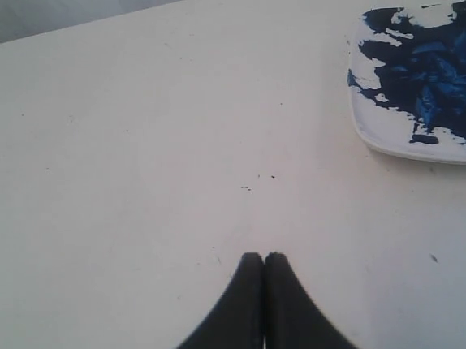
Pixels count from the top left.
Given the gripper's current pointing direction, how far ahead of the fingertips is the plate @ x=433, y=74? (Unit: centimetres) Return JSON. Answer: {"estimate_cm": 27.1}
In image terms, is the plate left of the end effector? Return JSON. Answer: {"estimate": false}
